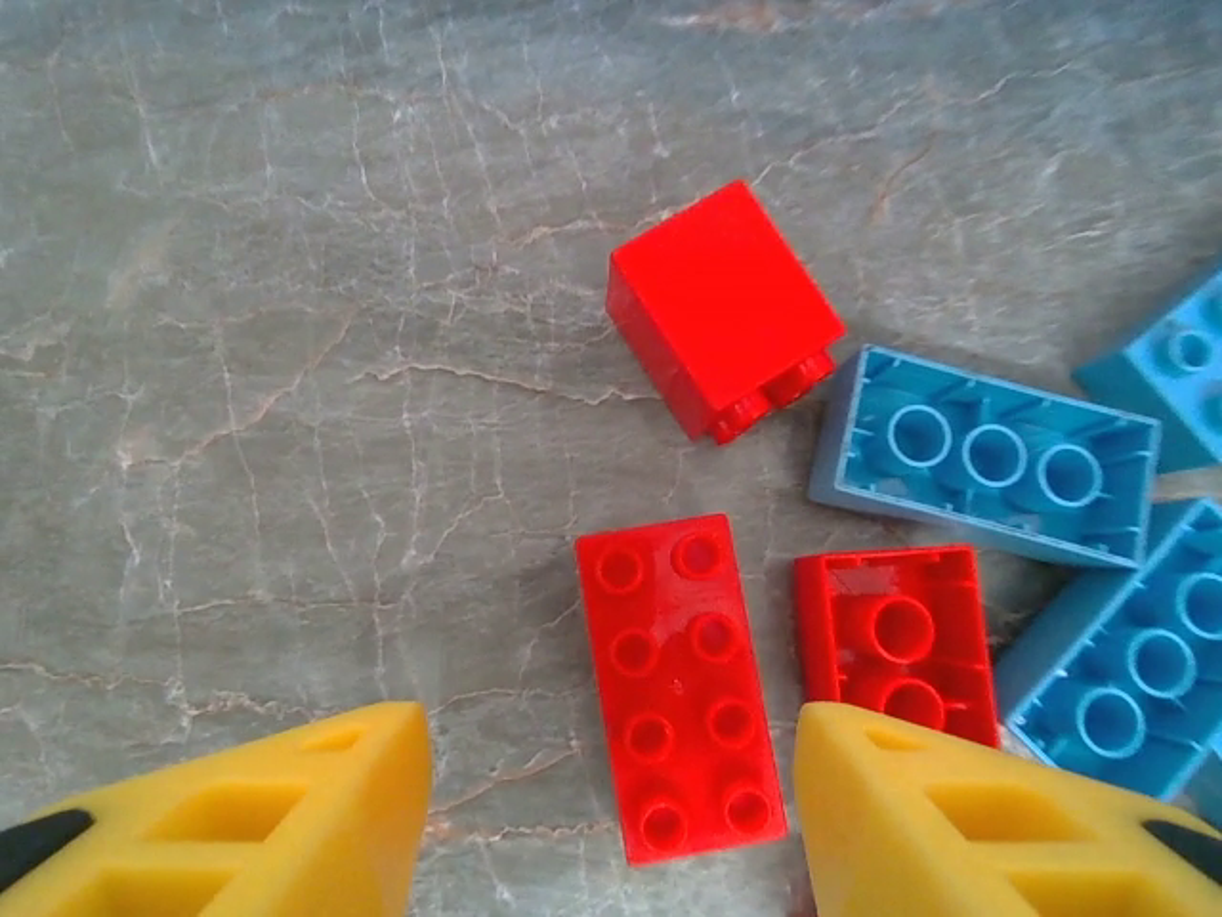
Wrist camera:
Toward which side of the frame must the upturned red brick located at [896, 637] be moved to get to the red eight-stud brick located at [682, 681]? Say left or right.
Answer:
Left
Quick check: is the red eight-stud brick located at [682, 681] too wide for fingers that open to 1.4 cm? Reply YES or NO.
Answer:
YES
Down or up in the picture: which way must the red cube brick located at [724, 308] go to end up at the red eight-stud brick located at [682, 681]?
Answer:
Down
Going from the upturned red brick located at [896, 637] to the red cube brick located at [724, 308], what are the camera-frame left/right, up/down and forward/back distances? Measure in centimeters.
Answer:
3.5 cm to the left / 6.5 cm up / 0.3 cm back
